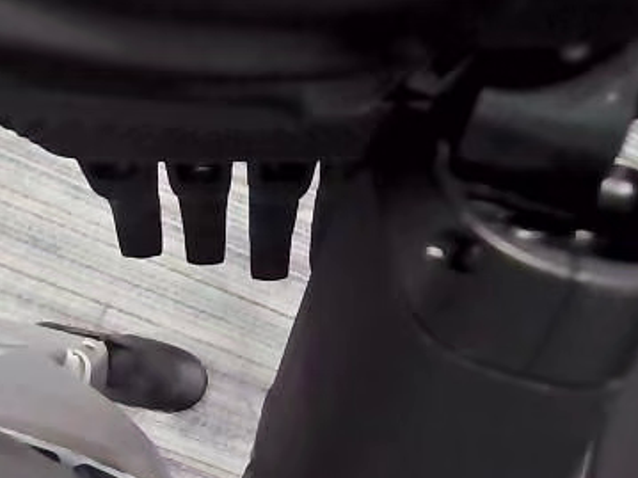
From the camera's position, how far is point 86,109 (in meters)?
0.057

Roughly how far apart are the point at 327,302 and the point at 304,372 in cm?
1.6

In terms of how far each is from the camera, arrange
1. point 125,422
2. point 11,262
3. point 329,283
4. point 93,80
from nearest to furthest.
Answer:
point 93,80, point 329,283, point 125,422, point 11,262

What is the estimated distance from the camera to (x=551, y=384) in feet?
0.210

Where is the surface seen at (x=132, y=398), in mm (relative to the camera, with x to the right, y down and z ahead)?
(-190, 163, 517)

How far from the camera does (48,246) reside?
1.793 feet

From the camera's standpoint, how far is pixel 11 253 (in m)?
0.534

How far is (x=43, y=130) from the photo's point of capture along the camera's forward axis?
6.4 cm

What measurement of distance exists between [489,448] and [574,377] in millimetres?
15

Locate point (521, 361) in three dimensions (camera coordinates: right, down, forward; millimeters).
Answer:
(23, 14, 63)

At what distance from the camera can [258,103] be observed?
57 millimetres

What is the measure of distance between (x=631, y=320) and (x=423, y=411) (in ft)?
0.082

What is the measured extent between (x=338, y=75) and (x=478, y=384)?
39 millimetres

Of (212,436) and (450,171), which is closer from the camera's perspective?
(450,171)

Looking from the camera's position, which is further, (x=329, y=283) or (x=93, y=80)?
(x=329, y=283)

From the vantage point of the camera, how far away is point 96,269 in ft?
1.824

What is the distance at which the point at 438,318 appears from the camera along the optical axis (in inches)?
2.40

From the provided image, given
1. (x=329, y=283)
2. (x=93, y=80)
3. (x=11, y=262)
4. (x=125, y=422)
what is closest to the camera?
(x=93, y=80)

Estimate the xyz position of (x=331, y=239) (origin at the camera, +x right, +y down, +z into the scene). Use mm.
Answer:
(2, 0, 80)

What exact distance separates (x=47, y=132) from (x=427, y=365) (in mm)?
54

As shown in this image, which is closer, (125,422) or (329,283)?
(329,283)

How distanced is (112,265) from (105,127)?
54.0cm

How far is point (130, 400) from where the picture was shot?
51.9 cm
